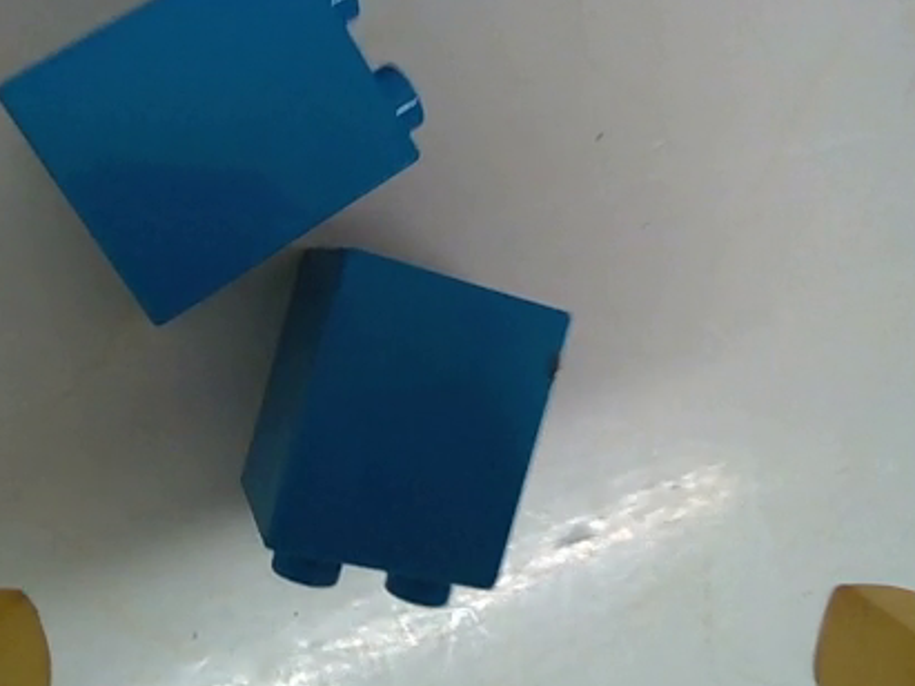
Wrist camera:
The blue brick located at (214, 121) has a width of 1.5 inches.
